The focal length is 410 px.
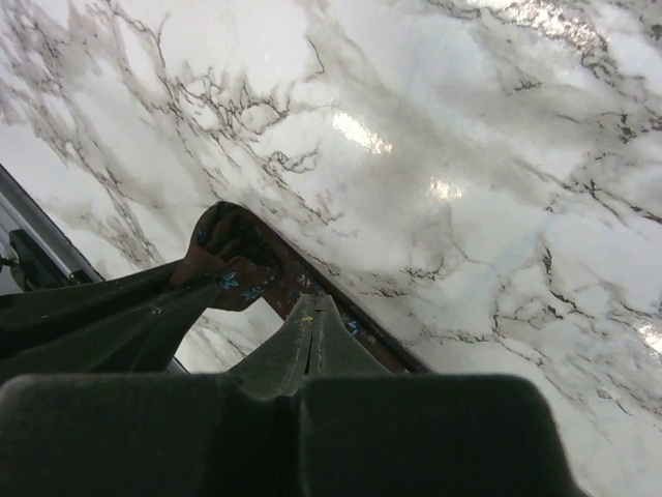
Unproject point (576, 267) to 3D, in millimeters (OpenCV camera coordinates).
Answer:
(89, 6, 148)

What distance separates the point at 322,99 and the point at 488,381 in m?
0.168

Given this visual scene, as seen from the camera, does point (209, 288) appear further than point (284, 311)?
No

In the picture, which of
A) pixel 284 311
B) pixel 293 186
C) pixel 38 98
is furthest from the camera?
pixel 38 98

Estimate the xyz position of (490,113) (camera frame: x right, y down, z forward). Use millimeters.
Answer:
(57, -50, 147)

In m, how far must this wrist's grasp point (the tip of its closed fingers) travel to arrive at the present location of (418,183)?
0.066

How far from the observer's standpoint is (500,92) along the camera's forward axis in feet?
0.470

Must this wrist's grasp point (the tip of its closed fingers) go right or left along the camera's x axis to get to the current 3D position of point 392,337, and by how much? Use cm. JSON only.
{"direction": "right", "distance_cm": 3.5}

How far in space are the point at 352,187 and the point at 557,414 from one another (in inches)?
5.16

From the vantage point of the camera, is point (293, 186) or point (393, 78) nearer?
point (393, 78)

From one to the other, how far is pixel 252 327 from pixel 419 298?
11.8 cm

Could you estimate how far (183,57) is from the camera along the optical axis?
8.56 inches

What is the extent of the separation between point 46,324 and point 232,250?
0.284ft

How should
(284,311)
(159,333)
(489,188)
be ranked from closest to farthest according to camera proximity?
(489,188)
(159,333)
(284,311)

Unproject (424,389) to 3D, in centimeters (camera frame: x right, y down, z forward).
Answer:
(0.7, 1.1, 3.3)

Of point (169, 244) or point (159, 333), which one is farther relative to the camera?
point (169, 244)

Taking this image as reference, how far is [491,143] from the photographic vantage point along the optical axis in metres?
0.150

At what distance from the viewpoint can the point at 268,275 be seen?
8.50 inches

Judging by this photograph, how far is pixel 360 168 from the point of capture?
0.182 metres

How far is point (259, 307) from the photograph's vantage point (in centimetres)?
24.8

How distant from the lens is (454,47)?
0.480 feet

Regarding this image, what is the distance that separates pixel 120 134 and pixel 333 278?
0.587 feet

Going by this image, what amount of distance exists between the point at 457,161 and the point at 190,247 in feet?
0.404

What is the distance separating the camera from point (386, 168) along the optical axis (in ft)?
0.576

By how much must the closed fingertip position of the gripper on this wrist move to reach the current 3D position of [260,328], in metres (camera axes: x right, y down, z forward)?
(-0.040, 0.029, 0.105)

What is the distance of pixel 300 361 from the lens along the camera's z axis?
86mm

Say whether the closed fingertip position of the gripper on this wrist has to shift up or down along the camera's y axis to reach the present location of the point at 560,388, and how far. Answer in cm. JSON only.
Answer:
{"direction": "down", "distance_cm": 3.7}
